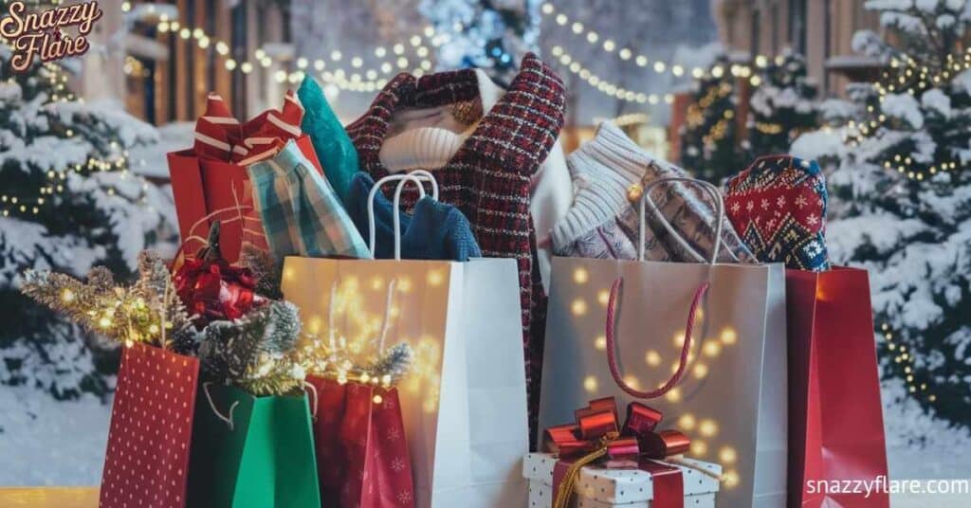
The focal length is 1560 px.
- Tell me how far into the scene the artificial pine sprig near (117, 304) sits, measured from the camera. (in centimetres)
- It's roughly 181 cm from the lens.
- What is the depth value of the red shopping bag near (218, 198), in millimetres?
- 2144 mm or so.
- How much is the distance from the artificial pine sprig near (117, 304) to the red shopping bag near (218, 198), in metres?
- Roughly 0.36 m in a straight line.
